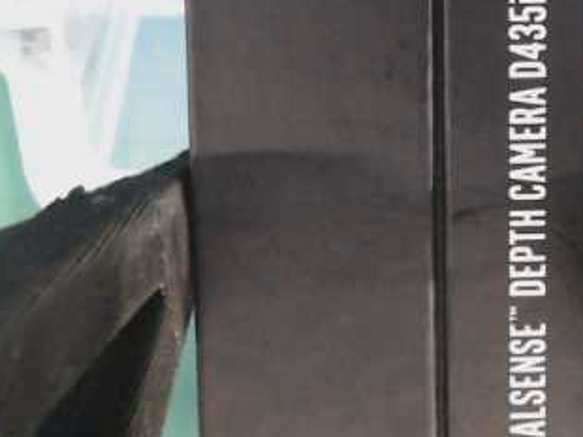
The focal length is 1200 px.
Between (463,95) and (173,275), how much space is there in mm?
44

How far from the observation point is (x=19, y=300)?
0.359 ft

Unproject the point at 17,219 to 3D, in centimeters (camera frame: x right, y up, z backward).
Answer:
(-10.7, 0.0, -47.8)

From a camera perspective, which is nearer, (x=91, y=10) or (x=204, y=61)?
(x=204, y=61)

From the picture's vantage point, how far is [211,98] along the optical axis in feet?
0.50

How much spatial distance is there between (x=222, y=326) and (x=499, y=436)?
0.129 ft

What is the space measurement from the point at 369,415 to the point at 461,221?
0.03 m

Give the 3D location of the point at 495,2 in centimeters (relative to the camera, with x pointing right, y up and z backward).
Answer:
(2.6, 2.7, -15.0)

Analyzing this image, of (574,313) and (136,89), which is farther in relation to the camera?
(136,89)

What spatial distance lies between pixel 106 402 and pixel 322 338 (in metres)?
0.03

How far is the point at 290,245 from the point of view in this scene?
157mm

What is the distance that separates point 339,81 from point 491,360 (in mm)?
42

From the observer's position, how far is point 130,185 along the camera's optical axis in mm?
148

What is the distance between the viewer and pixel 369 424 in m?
0.16

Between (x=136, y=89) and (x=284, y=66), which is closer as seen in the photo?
(x=284, y=66)

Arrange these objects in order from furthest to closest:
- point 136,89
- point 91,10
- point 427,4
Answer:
point 136,89
point 91,10
point 427,4

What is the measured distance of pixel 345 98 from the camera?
0.502ft

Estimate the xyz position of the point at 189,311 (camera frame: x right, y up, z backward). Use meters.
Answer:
(-0.014, -0.012, -0.164)

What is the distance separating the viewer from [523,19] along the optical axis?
5.90 inches

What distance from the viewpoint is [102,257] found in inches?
5.04

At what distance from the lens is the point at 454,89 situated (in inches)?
5.99

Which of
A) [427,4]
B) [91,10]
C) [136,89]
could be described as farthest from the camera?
[136,89]
